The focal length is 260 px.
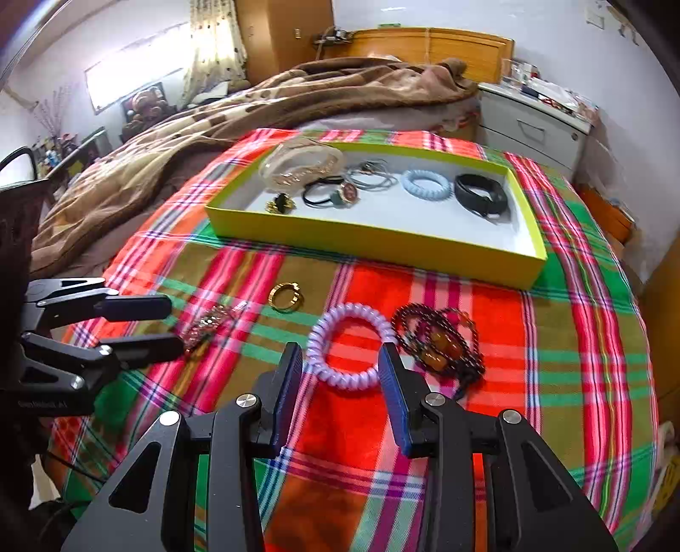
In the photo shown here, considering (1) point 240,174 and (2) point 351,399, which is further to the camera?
(1) point 240,174

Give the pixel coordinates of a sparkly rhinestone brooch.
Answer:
(208, 325)

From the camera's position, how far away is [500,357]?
13.3cm

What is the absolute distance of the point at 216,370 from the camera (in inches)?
5.67

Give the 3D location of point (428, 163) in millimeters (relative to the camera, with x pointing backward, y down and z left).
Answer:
(-254, -134, -99)

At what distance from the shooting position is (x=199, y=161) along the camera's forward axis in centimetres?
46.0

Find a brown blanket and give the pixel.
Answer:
(254, 106)

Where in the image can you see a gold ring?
[285, 296]

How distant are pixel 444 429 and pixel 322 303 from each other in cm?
11.8

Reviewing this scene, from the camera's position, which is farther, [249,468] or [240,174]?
[240,174]

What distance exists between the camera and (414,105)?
56.0 cm

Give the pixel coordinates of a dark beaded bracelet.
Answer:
(437,344)

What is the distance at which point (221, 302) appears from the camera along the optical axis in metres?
0.178

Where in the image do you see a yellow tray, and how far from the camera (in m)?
(382, 246), 0.175 m

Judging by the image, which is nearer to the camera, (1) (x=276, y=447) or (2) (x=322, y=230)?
(1) (x=276, y=447)

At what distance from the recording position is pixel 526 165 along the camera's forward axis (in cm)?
29.4

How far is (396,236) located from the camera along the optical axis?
16.4 cm

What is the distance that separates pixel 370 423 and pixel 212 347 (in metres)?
0.110

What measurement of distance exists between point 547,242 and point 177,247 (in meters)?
0.361

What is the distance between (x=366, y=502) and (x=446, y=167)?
29.9cm

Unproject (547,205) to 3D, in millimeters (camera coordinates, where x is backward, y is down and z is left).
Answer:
(-226, -95, -248)

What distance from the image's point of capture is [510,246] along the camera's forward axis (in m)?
0.188

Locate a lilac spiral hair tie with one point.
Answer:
(350,344)
